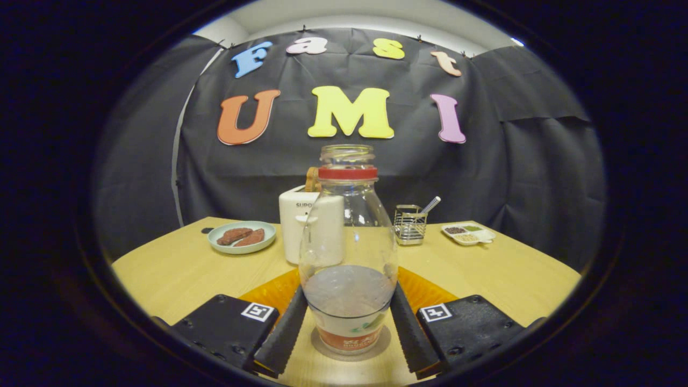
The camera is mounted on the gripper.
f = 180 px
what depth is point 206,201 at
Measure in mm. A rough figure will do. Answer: Approx. 641 mm.
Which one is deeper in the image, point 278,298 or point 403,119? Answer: Point 403,119.
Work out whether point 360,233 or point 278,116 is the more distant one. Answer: Point 278,116.
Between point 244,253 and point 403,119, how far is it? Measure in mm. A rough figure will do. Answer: Approx. 762 mm.
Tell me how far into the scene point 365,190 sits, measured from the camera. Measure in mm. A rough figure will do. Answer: Approx. 88 mm.
